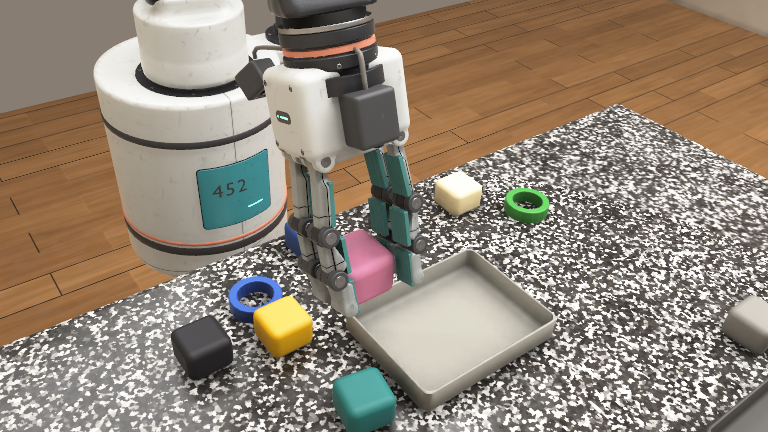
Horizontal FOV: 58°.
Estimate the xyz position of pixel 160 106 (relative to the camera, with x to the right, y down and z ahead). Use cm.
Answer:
(-32.2, -15.8, 100.6)

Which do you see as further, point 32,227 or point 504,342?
point 32,227

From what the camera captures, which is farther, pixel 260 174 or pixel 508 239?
pixel 260 174

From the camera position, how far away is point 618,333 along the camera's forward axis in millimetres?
758

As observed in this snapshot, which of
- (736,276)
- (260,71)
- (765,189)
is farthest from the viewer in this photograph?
(765,189)

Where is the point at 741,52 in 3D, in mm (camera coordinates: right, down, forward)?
(1957, -895, 3819)

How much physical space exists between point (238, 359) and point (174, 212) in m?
0.482

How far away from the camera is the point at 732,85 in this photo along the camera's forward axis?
3.483 m

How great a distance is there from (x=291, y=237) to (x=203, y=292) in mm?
118

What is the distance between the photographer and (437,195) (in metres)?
0.919

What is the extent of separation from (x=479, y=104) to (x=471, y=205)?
93.03 inches

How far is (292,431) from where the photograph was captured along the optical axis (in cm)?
64.0

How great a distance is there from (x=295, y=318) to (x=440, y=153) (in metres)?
2.198

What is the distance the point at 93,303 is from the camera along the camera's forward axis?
6.837ft

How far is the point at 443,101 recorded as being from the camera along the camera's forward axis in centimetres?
320.6

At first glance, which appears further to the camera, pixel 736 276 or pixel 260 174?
pixel 260 174

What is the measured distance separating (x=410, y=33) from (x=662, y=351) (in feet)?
10.782

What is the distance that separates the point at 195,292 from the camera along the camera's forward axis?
0.778 m

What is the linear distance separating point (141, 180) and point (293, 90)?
74.2 centimetres

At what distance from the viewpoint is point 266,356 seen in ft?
2.328

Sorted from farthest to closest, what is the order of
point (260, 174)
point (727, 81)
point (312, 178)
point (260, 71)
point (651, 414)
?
point (727, 81)
point (260, 174)
point (651, 414)
point (260, 71)
point (312, 178)

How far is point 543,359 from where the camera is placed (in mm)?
723

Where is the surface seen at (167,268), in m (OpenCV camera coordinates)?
(-0.373, 0.091, 1.203)
